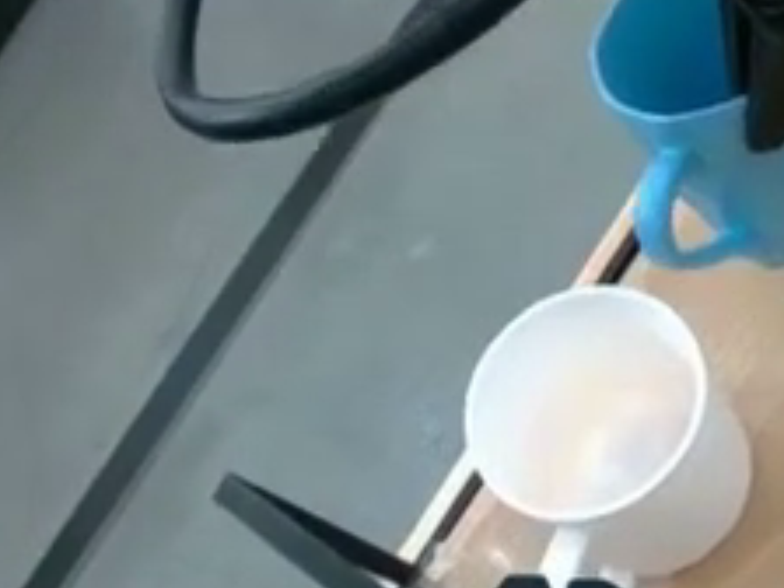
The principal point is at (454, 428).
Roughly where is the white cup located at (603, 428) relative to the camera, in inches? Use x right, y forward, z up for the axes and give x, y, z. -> (2.0, 15.0, 0.0)
